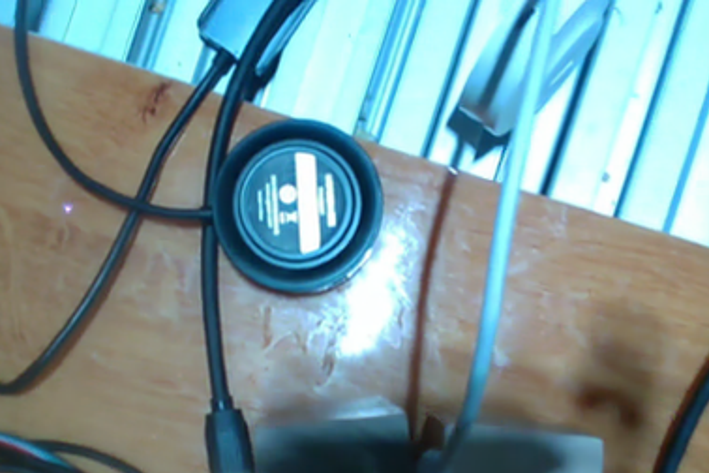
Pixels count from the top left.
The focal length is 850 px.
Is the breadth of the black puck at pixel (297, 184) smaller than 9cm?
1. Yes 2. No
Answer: 1
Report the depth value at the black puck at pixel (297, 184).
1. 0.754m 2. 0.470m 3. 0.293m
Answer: 3
